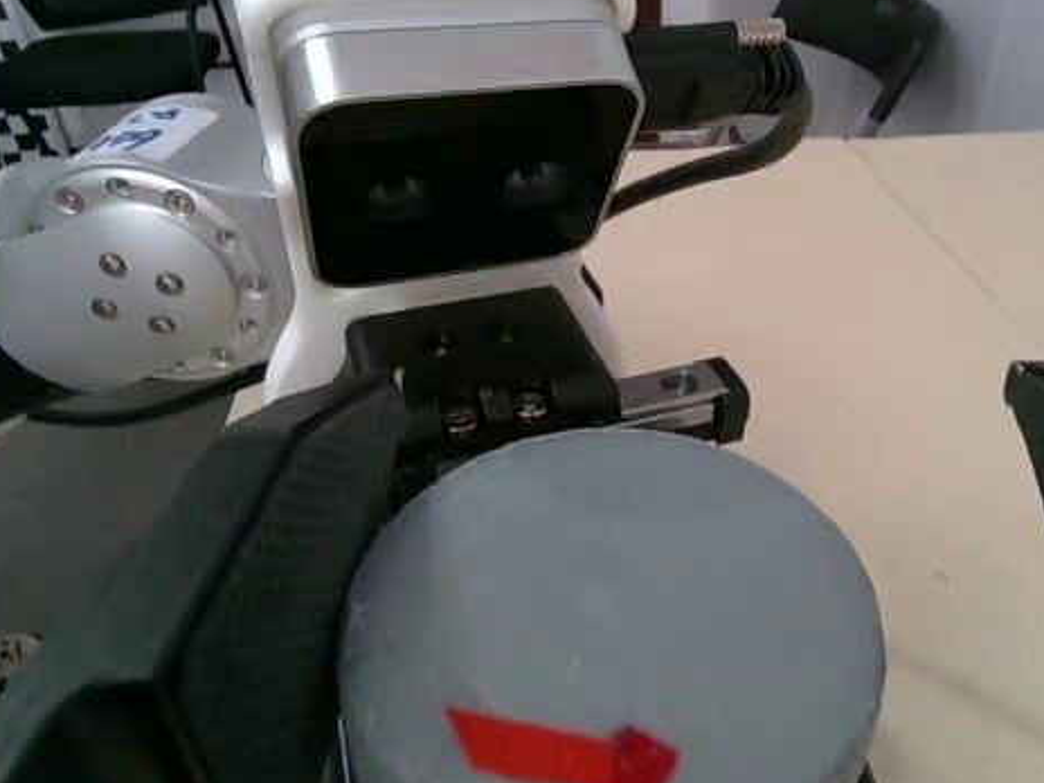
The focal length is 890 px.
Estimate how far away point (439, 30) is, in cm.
10.7
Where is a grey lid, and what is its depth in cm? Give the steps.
Location: (599, 583)
Edge pixels: (343, 655), (883, 655)
Size in the image = 883 − 343 = 540 px
True size ≈ 4.6 cm
Depth = focal length × true size / size in the image = 890 × 4.6 / 540 = 7.6 cm
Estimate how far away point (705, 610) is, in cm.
7.8
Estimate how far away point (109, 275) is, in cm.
20.3
